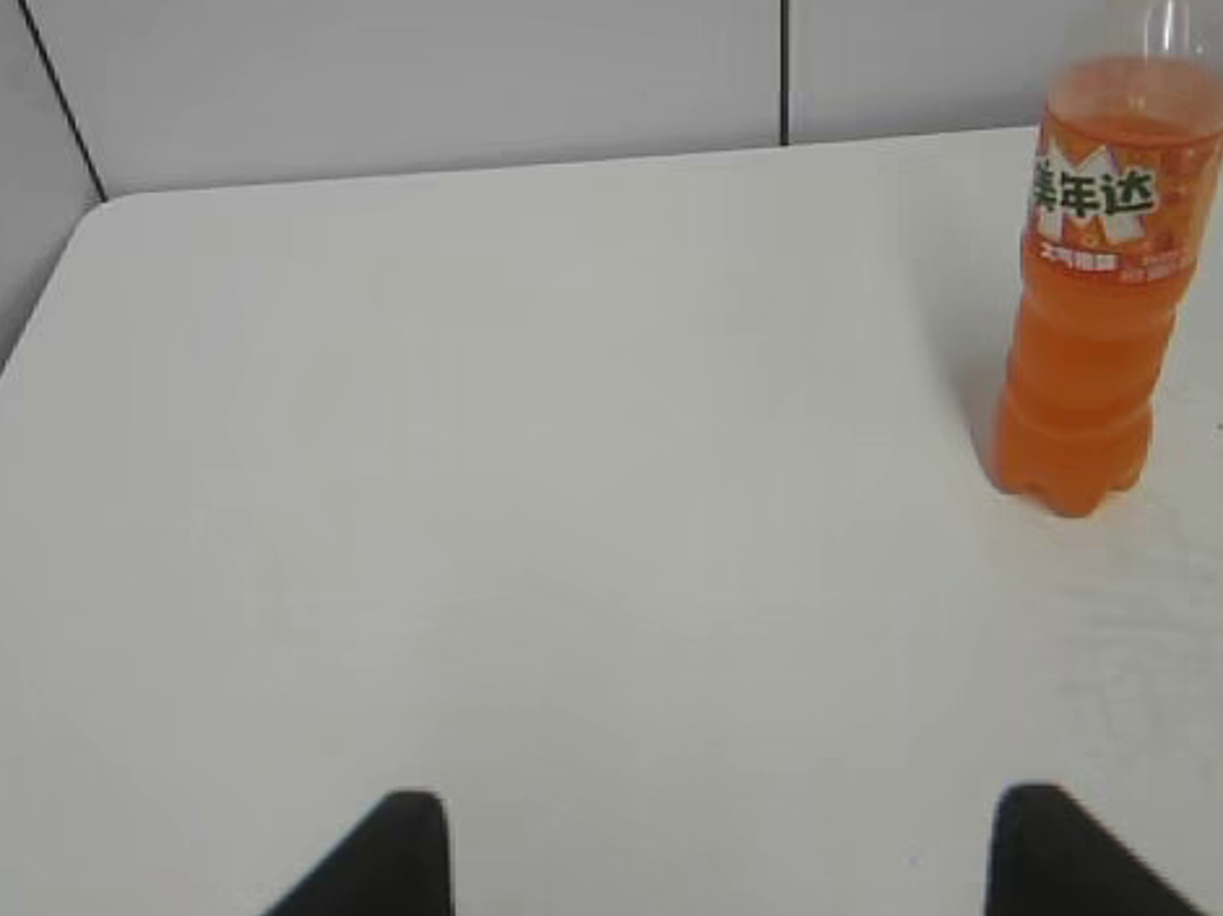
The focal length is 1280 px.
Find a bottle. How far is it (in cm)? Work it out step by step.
Pixel: (1148, 81)
Edges: (1032, 190), (1201, 234)
Size in the image = sqrt((1201 - 1032)**2 + (234 - 190)**2) = 175 px
True size ~ 5.7 cm
Distance from the camera = focal length * true size / size in the image = 1280 * 5.7 / 175 = 41.7 cm
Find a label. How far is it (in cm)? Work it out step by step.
Pixel: (1120, 209)
Edges: (1030, 192), (1206, 210)
Size in the image = sqrt((1206 - 1030)**2 + (210 - 192)**2) = 177 px
True size ~ 5.6 cm
Distance from the camera = focal length * true size / size in the image = 1280 * 5.6 / 177 = 40.5 cm
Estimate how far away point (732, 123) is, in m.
0.73
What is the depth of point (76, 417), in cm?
57.8
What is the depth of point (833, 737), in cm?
42.8
